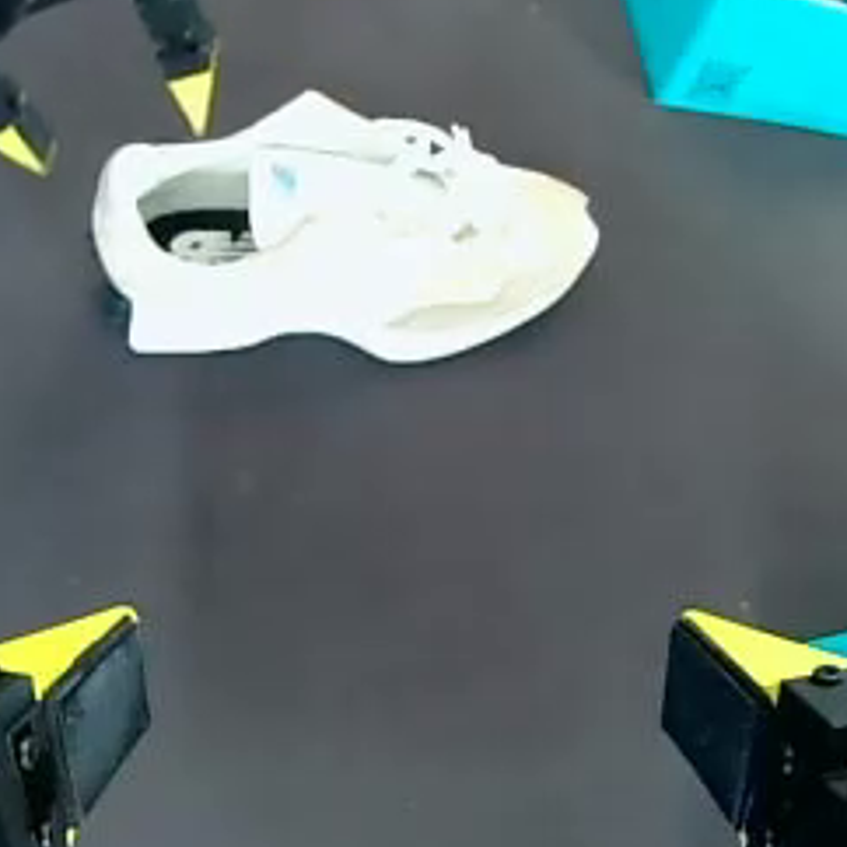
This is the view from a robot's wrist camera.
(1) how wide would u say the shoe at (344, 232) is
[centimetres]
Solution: 12.7 cm
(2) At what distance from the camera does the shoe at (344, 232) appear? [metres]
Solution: 0.349 m
